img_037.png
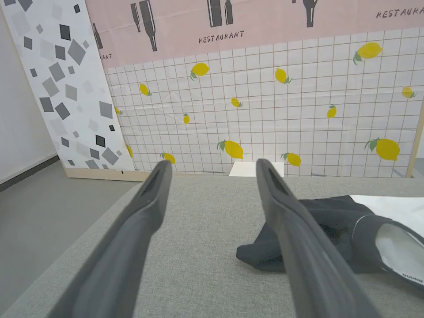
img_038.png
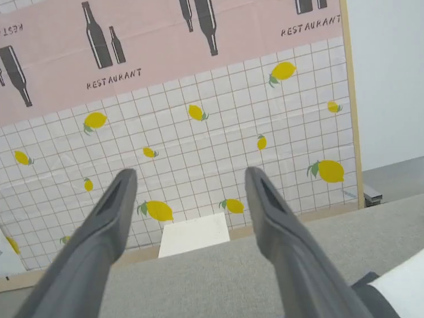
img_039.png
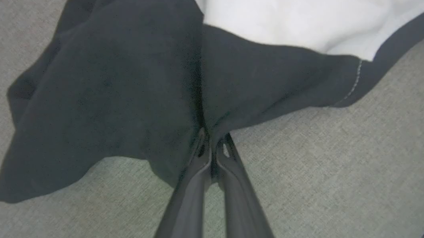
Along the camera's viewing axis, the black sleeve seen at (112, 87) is 131 mm out.
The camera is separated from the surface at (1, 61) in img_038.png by 794 mm.
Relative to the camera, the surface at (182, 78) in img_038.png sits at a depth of 867 mm.
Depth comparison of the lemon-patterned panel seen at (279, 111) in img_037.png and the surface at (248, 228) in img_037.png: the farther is the lemon-patterned panel seen at (279, 111) in img_037.png.
